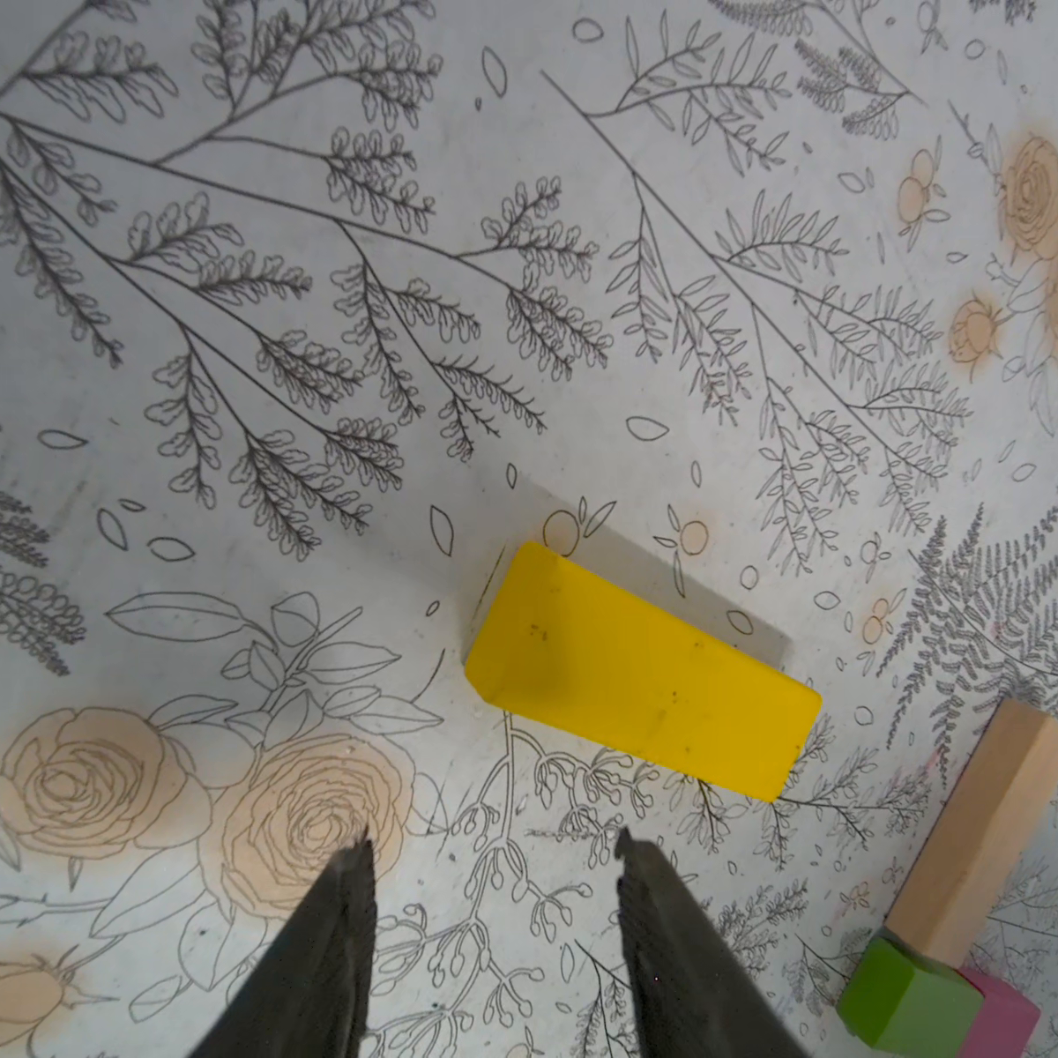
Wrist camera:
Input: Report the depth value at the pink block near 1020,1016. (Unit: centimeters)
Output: 24.4 cm.
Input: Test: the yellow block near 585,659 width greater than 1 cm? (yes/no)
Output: Yes.
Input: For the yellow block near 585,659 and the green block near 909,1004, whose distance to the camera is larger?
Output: The green block.
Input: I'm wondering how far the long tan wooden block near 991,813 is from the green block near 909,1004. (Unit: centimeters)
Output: 6.7 cm.
